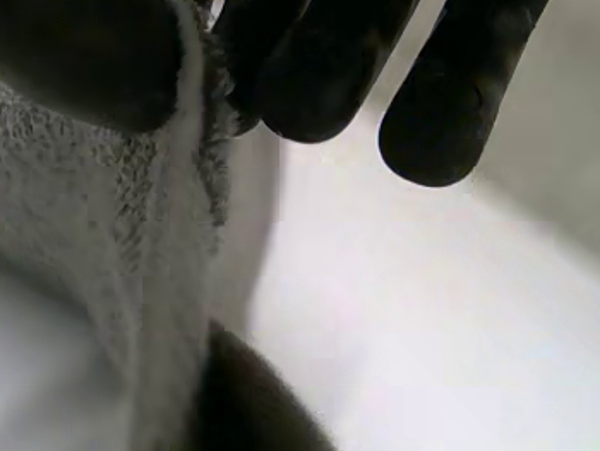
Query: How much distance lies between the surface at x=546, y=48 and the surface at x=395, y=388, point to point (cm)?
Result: 37.6 cm
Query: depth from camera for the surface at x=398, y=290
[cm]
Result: 45.0 cm
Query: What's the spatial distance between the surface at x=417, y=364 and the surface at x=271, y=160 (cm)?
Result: 17.2 cm
